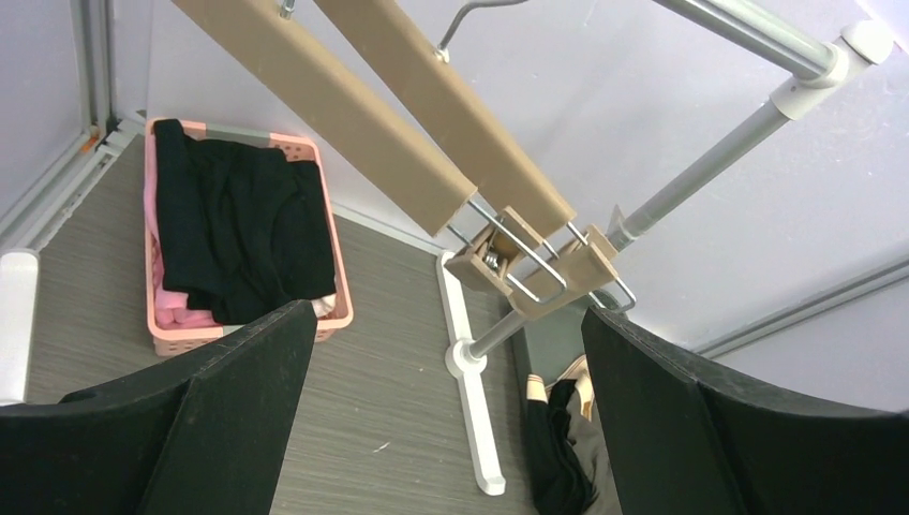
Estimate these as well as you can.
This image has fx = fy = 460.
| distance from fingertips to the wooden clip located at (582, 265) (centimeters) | 8.9 |
